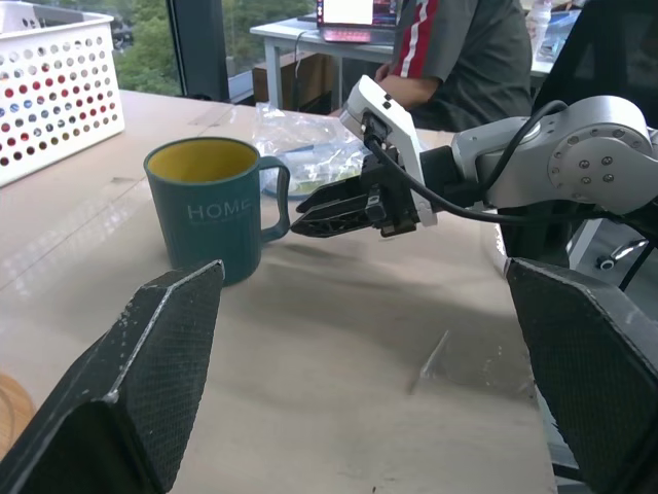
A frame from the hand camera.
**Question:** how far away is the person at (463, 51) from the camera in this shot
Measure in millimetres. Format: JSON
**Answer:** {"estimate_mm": 942}

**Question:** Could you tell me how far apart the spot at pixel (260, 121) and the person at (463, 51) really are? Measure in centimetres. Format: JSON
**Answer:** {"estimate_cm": 62.0}

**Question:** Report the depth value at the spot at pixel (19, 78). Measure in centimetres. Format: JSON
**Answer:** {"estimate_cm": 38.9}

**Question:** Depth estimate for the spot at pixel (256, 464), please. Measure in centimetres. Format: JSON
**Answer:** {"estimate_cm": 20.8}

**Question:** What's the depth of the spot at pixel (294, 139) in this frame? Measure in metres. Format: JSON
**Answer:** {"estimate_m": 0.531}

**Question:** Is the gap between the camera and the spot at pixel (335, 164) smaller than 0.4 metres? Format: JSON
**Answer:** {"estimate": false}

